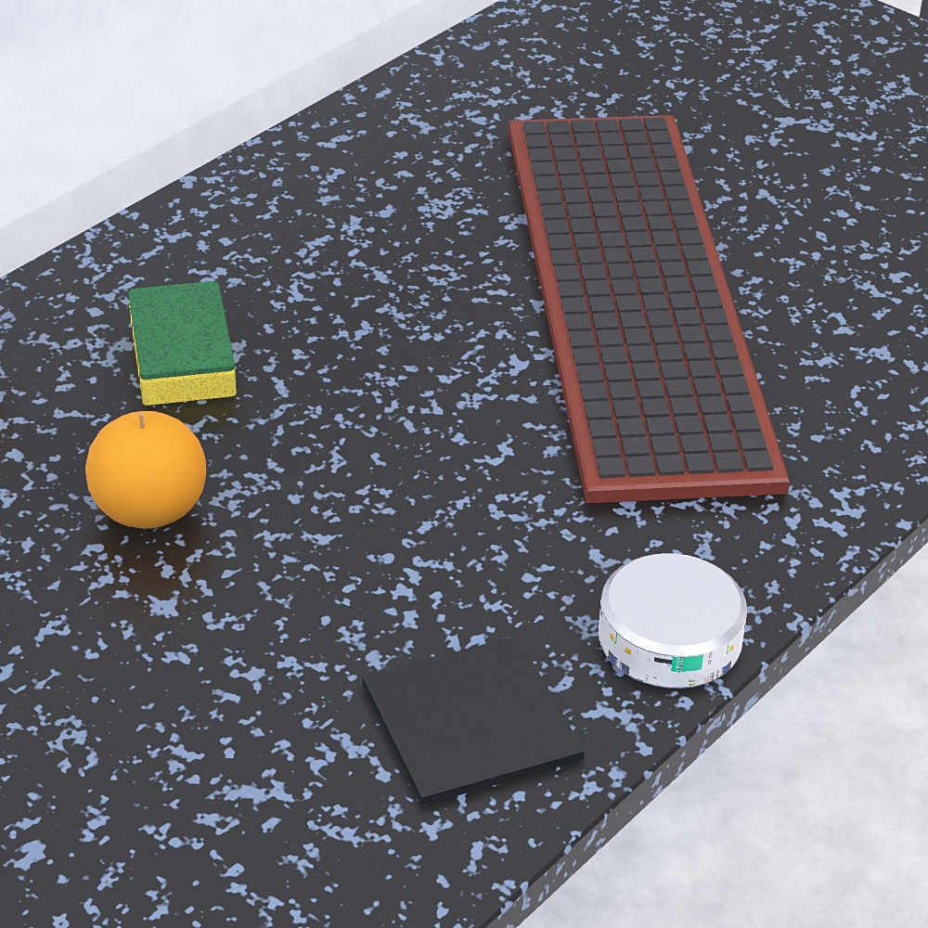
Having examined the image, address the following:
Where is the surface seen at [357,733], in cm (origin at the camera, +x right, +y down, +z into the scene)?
(-6.0, 15.2, 125.8)

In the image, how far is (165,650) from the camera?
51.34 inches

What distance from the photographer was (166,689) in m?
1.28

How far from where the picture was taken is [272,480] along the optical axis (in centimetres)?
142.0

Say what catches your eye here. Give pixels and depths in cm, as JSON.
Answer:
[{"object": "sponge", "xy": [182, 342], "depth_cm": 147.9}, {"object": "keyboard", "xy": [641, 315], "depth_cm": 153.4}]

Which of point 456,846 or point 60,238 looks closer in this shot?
point 456,846

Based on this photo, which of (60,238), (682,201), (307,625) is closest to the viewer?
(307,625)

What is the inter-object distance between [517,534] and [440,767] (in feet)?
0.67

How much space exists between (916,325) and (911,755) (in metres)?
0.90

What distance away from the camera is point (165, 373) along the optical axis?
4.779ft

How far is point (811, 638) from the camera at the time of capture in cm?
134.5

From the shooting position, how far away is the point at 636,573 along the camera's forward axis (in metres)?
1.31

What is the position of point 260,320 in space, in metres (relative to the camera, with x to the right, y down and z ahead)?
(-0.142, -0.100, 1.547)

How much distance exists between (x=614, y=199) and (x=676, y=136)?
102 mm

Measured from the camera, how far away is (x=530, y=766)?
1234 millimetres

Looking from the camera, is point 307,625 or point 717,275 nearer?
point 307,625

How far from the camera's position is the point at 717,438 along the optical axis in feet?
4.71

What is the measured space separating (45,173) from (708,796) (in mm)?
966
